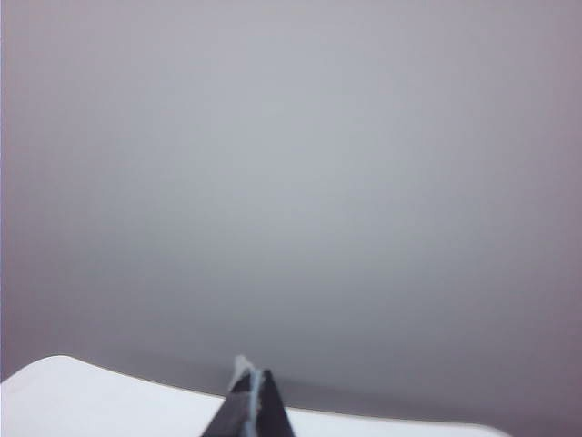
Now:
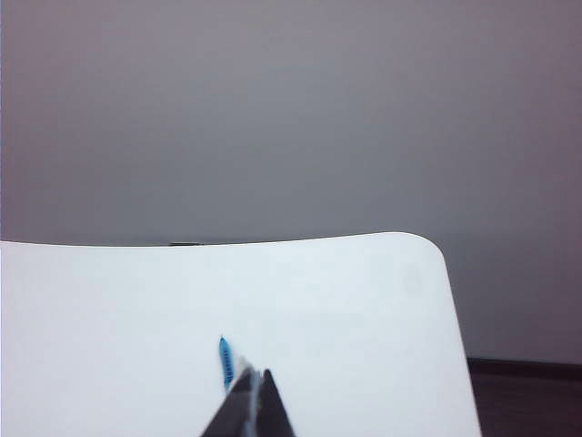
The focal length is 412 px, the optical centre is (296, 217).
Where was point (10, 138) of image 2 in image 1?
[124, 264]
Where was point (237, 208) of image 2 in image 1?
[308, 357]
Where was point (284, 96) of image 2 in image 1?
[368, 265]
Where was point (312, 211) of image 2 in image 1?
[382, 373]
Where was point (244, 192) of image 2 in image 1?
[317, 342]
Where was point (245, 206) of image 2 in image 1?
[317, 356]
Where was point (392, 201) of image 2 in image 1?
[466, 377]
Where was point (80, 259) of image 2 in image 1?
[175, 404]
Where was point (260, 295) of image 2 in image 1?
out of view
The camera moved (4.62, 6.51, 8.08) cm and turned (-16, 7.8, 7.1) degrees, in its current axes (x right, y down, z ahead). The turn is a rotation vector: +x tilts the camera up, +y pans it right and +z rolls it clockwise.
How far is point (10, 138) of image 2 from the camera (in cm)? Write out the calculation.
Same point in image 1: (124, 264)
Lens distortion: small
Corrected for the turn = (124, 264) rotated by (16, -7.8, -7.1) degrees = (54, 174)
Parallax in x = 54 - 10 = 44 px
Pixels from centre = 54 - 296 = -242 px
Depth = (focal length * move right - pixels from centre * move ahead) / parallax = (412 * 4.62 - (-242) * 8.08) / 44 = (1903.44 - (-1955.36)) / 44 = 3858.8 / 44 = 87.7 cm
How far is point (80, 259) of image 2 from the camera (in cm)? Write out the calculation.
Same point in image 1: (175, 404)
Lens distortion: small
Corrected for the turn = (175, 404) rotated by (16, -7.8, -7.1) degrees = (141, 299)
Parallax in x = 141 - 80 = 61 px
Pixels from centre = 141 - 296 = -155 px
Depth = (focal length * move right - pixels from centre * move ahead) / parallax = (412 * 4.62 - (-155) * 8.08) / 61 = (1903.44 - (-1252.4)) / 61 = 3155.84 / 61 = 51.7 cm
